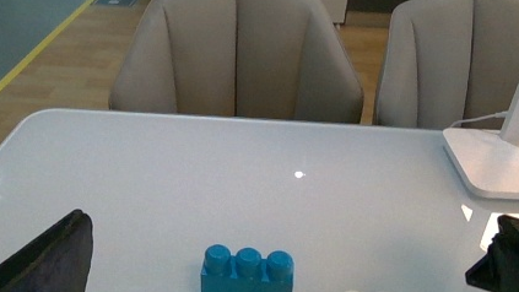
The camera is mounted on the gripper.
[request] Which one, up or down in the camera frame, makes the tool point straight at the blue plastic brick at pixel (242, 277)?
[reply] Camera frame says down.
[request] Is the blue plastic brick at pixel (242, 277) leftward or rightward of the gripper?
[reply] Left.
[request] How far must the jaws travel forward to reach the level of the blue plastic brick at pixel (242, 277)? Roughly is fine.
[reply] 11 inches more.
